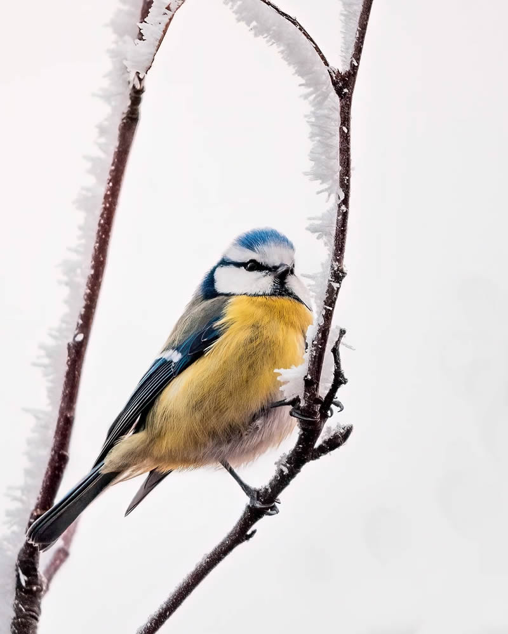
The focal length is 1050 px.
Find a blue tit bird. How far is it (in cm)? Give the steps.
Position in the image: (207, 381)
Opposite edges: (47, 546), (294, 251)
Size in the image = sqrt((294 - 47)^2 + (546 - 251)^2) = 385 px
Actual size ≈ 10.9 cm
Depth = focal length * actual size / size in the image = 1050 * 10.9 / 385 = 29.7 cm
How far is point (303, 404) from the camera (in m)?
0.226
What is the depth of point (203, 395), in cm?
28.8
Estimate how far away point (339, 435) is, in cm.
24.4
